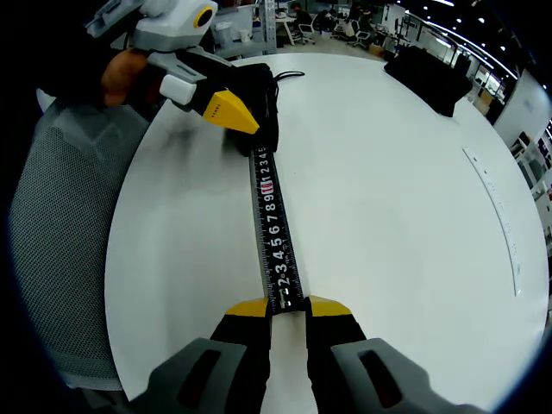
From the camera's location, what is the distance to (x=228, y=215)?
0.519ft

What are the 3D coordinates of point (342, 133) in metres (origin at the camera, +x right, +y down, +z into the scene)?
(0.074, -0.096, 0.201)

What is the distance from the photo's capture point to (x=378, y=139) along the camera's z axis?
0.647ft

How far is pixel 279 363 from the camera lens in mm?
101

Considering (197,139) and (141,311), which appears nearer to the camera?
(141,311)

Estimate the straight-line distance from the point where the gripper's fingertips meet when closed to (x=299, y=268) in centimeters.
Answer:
2.2

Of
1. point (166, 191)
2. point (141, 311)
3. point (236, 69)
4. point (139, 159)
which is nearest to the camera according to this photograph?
point (141, 311)

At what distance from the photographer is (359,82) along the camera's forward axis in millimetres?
281

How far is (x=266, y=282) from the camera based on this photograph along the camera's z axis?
0.117 metres

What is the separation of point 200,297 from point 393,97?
0.432 m

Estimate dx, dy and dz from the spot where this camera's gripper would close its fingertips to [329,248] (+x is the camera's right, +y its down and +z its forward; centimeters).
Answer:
(3.4, -3.2, 1.6)

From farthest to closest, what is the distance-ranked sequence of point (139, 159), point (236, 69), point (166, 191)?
point (139, 159) > point (166, 191) > point (236, 69)

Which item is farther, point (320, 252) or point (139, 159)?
point (139, 159)

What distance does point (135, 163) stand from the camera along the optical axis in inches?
8.13

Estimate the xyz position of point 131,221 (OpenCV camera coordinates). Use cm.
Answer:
(-17.9, 1.2, 16.2)

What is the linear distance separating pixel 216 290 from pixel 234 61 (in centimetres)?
55.3

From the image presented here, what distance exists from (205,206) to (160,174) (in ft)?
0.303

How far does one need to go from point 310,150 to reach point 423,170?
149 millimetres

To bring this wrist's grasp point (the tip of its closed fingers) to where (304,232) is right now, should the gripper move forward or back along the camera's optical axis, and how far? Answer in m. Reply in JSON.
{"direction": "forward", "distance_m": 0.023}

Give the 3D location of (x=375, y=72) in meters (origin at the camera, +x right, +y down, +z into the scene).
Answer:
(0.238, -0.355, 0.322)

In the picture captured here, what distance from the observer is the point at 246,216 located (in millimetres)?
157

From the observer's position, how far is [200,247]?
0.478 feet

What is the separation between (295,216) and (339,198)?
1.73 inches

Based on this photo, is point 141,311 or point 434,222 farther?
point 434,222

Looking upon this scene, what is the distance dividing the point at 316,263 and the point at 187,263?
0.109 meters

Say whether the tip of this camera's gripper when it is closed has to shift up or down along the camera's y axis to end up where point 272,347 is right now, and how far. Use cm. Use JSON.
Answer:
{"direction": "down", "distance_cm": 3.8}

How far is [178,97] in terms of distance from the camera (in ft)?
0.379
